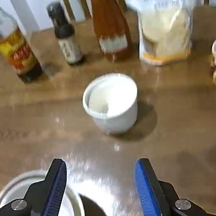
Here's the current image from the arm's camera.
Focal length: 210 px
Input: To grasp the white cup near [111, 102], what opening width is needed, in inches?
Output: 3.3 inches
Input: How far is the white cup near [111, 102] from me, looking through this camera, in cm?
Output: 35.8 centimeters
